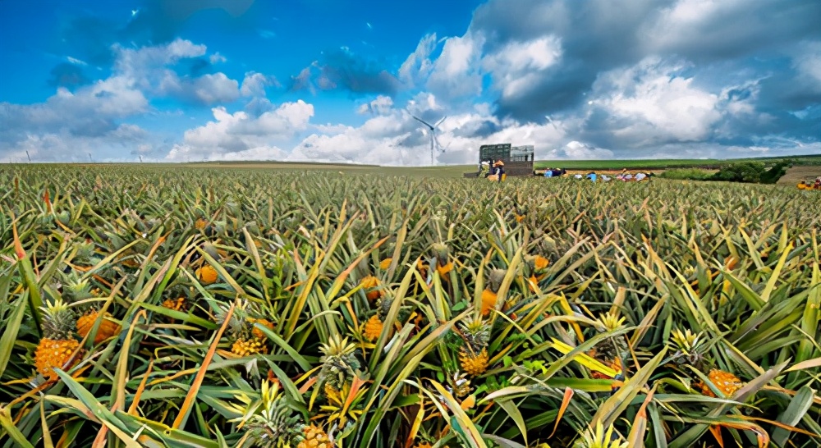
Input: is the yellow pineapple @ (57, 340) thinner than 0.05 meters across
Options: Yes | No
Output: No
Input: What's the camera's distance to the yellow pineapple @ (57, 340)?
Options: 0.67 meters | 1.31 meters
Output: 1.31 meters
